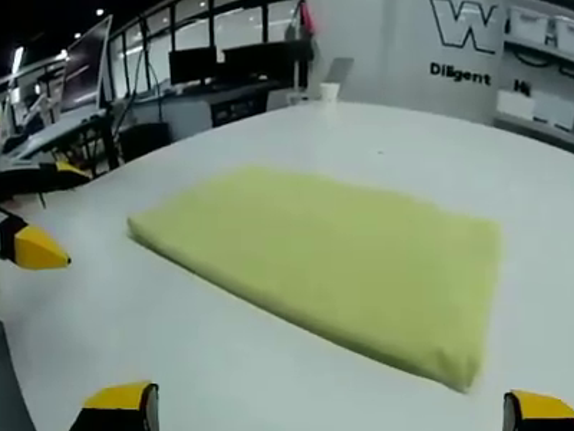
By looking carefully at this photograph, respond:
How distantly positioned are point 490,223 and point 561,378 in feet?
0.67

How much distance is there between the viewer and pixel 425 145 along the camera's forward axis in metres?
0.57

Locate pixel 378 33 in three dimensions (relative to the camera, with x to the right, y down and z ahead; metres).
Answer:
(0.698, -1.558, 2.151)

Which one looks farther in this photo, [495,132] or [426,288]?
[495,132]

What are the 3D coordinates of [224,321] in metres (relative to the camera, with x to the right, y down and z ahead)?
(-0.047, 0.075, 0.208)

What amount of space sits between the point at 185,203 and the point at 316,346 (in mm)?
250

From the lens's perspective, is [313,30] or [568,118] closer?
[568,118]

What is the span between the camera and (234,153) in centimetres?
56.7

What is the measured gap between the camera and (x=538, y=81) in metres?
1.65

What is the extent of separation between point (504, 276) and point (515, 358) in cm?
9.4

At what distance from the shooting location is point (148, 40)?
4.72m

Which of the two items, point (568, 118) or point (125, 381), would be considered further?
point (568, 118)

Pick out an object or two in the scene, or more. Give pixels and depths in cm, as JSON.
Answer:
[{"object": "small white cup", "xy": [329, 94], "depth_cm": 98.4}]

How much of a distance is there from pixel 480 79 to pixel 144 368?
9.047ft

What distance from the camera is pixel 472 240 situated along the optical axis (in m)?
0.26

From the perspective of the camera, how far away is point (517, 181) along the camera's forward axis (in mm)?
412

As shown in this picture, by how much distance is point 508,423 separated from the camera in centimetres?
6.0

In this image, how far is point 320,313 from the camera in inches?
7.75
